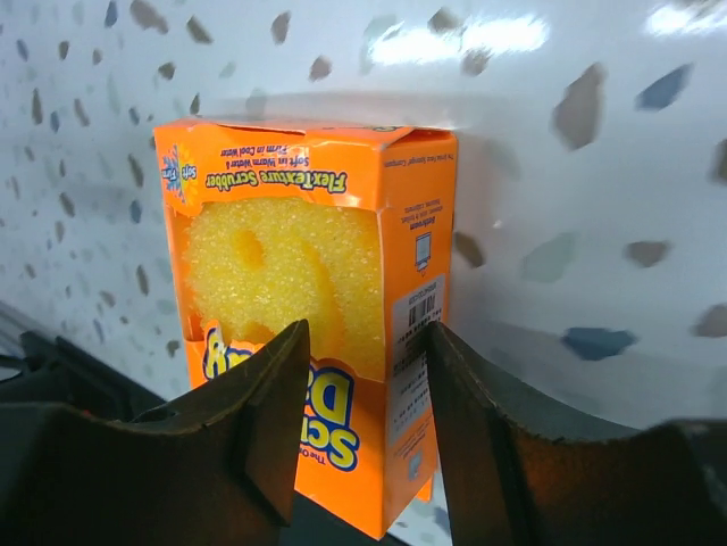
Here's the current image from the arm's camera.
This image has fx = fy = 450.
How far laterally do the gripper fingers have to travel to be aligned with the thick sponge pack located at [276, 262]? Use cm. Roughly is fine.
left by 3
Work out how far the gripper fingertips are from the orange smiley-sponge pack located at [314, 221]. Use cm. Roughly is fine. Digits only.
4
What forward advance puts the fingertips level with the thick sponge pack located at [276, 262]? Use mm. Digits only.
15
